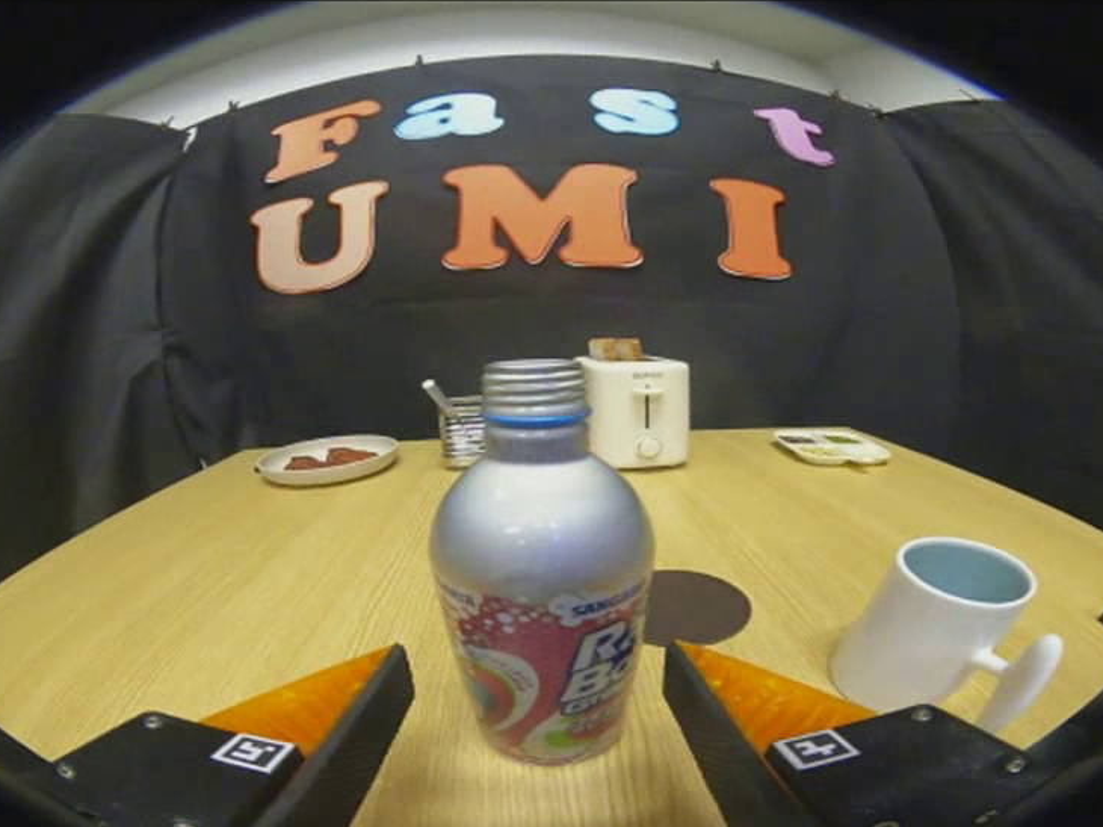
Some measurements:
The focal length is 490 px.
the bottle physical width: 0.063 metres
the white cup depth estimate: 0.156 metres
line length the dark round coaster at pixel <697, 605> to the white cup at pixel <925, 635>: 0.160 metres
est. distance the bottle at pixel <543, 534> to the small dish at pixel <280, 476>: 0.554 metres
